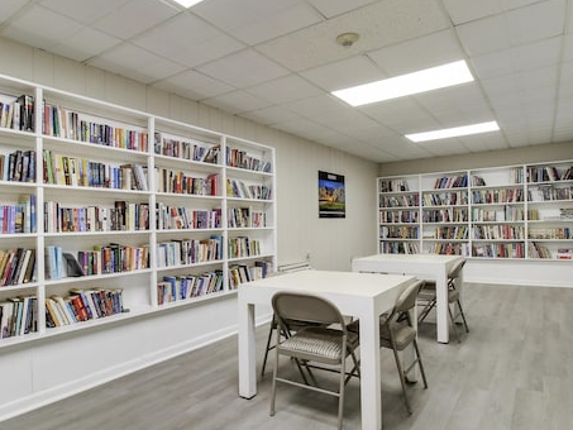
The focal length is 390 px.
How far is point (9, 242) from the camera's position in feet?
8.78

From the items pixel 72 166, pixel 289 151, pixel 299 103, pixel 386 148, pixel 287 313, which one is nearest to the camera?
pixel 287 313

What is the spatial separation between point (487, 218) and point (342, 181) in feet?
9.84

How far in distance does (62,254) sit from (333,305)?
208 cm

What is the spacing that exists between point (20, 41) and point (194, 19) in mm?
1328

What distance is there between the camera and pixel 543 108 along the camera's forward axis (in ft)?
16.9

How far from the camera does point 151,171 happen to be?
11.4ft

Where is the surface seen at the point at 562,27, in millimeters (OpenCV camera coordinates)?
(1947, -1327, 3010)

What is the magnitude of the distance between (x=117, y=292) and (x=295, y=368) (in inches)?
64.4

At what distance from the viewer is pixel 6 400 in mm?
2410

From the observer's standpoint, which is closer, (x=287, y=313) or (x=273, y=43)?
(x=287, y=313)

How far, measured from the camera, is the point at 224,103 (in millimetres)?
4416

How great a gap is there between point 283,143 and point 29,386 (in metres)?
4.32

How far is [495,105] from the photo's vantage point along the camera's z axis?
16.2 feet

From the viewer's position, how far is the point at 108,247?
326 centimetres

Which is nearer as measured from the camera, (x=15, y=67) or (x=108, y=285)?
(x=15, y=67)

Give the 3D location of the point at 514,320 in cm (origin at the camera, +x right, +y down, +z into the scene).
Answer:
(271, 127, 482)

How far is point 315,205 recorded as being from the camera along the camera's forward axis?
645 centimetres

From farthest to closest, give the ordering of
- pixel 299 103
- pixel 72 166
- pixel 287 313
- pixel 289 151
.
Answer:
pixel 289 151
pixel 299 103
pixel 72 166
pixel 287 313

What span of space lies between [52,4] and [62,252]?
1.69 metres

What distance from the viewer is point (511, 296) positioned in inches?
249

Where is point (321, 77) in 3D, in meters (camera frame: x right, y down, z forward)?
(0.32, -1.29, 3.78)

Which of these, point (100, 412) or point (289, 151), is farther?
point (289, 151)
